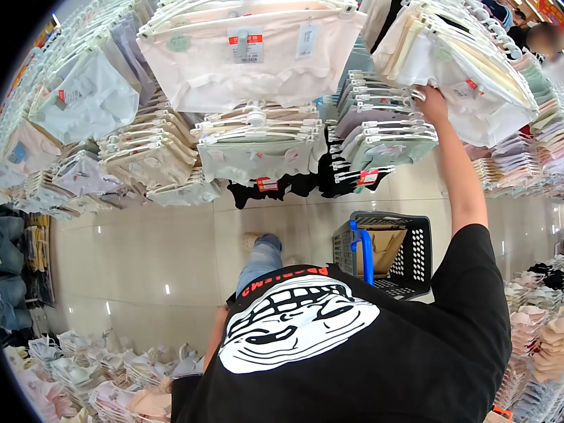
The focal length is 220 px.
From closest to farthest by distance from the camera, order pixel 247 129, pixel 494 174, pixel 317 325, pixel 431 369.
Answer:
pixel 431 369
pixel 317 325
pixel 247 129
pixel 494 174

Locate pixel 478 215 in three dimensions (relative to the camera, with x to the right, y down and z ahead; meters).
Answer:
(0.289, 0.000, 0.225)

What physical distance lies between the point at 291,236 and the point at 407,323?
1.19m

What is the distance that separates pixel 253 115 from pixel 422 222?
918 millimetres

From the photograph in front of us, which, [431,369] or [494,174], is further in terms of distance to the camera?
[494,174]

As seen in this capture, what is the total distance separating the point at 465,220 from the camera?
241mm

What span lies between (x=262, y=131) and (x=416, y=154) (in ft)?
1.63

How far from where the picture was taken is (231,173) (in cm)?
67.7

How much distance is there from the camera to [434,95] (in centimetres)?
34.9

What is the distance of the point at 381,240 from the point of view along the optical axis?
3.347ft

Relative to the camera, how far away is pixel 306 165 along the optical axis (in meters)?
0.65

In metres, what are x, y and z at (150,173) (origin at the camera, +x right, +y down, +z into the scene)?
(-0.458, -0.135, 0.648)

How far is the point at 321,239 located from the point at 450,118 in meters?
1.07

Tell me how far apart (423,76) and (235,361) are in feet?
1.82

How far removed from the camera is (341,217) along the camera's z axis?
1.42m

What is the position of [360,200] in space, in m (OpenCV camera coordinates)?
(0.574, -0.087, 1.530)

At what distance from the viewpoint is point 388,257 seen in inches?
43.67

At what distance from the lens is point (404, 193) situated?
130.1cm

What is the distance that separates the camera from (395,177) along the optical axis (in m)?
1.33

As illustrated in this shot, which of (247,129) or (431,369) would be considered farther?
(247,129)

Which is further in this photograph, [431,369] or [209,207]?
[209,207]

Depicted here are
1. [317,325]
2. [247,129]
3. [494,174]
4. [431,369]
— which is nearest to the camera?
[431,369]

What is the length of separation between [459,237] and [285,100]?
409mm
